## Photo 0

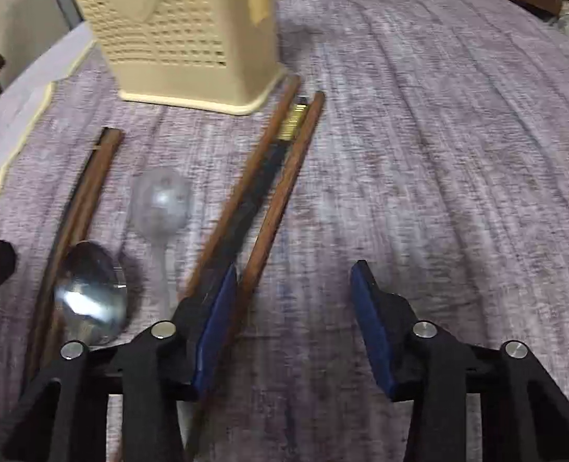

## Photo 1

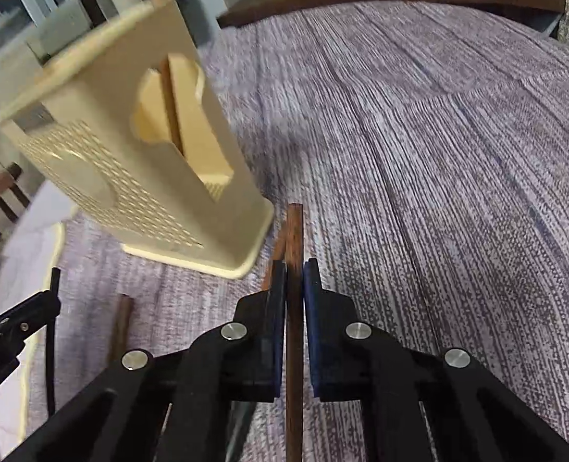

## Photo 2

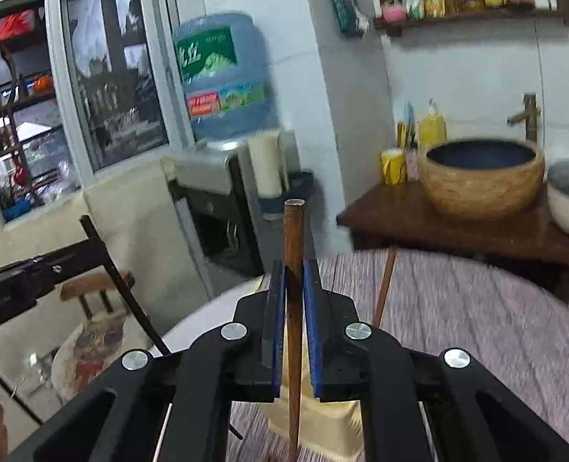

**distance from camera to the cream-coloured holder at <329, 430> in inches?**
Depth: 10.8 inches.

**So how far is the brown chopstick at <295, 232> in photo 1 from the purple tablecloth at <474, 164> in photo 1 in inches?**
It's about 5.4 inches.

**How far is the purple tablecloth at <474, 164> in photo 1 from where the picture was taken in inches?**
Maybe 7.3 inches.

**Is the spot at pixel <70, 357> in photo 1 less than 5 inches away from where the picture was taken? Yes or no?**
no

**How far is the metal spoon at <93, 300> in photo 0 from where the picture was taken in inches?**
Close to 4.7 inches.

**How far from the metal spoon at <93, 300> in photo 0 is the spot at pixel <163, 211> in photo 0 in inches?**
My estimate is 2.2 inches.

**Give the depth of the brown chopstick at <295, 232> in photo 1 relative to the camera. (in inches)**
Roughly 5.6 inches.

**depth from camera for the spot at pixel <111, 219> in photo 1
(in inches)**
Maybe 7.7 inches.

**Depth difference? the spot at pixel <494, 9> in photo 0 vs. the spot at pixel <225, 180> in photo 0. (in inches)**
It's 3.9 inches farther away.

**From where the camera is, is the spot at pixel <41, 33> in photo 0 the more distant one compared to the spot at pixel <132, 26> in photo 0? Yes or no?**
yes

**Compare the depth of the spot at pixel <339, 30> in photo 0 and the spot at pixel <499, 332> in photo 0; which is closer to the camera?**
The spot at pixel <499, 332> in photo 0 is nearer.

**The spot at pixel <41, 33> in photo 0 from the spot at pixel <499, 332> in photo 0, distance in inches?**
~45.0 inches

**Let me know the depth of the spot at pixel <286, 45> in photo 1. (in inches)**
Roughly 15.0 inches.

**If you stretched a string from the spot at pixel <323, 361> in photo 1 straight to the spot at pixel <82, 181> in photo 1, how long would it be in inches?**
Roughly 6.2 inches.

